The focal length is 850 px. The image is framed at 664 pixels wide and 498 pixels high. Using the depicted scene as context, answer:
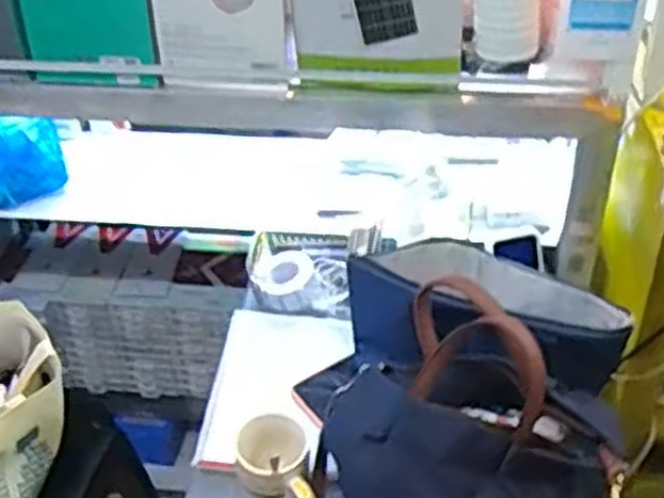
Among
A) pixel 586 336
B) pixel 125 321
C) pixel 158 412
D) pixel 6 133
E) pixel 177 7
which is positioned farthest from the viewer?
pixel 158 412

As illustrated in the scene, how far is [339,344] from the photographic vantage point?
113.1 cm

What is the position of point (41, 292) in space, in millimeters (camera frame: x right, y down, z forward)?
(-502, 74, 1488)

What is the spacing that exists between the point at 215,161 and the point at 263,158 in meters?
0.079

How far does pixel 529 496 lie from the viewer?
0.835 m

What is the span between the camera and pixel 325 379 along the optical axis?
1.085m

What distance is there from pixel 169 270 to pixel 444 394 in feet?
2.680

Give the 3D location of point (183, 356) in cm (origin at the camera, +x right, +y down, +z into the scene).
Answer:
(-26.6, 19.1, 155.4)

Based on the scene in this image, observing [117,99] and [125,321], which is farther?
[125,321]

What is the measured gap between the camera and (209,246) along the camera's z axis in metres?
1.565

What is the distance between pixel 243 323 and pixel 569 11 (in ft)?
1.899

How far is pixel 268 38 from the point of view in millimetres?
1061

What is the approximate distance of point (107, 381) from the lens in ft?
5.247

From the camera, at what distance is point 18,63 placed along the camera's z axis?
3.568 ft

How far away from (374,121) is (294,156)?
0.309 m

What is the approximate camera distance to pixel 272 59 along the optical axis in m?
1.077

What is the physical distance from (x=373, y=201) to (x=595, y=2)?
53.2cm

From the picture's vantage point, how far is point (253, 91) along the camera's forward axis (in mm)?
1109

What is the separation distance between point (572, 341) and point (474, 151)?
0.522 metres

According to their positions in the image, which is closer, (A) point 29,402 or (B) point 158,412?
(A) point 29,402

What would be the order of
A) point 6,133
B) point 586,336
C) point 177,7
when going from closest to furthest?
point 586,336 < point 177,7 < point 6,133

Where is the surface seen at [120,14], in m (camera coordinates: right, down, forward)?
(-0.276, -0.307, 1.098)

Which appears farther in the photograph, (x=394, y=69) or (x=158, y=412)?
(x=158, y=412)
